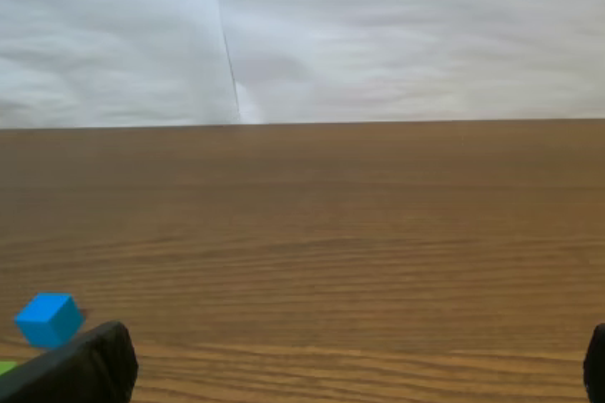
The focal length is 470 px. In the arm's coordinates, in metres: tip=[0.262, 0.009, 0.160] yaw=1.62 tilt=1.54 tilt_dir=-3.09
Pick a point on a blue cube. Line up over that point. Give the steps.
Blue cube: at (47, 319)
Going straight down, the gripper lands: below the image
Offset right in the image: about -0.226 m
Offset up in the image: about 0.159 m
Image right, in the arm's axes = (cos(yaw), sin(yaw)) = (cos(1.62), sin(1.62)) = (-0.049, 0.999)
Image up, in the arm's axes = (-sin(yaw), cos(yaw)) = (-0.999, -0.049)
Move = offset right * image right + offset up * image up = -0.226 * (-0.049, 0.999) + 0.159 * (-0.999, -0.049) = (-0.148, -0.234) m
Target = tip + move = (0.262, 0.009) + (-0.148, -0.234) = (0.114, -0.225) m
Length of the move = sqrt((-0.148)^2 + (-0.234)^2) = 0.277 m
Lined up already (within 0.02 m)? 0.277 >= 0.02, so no
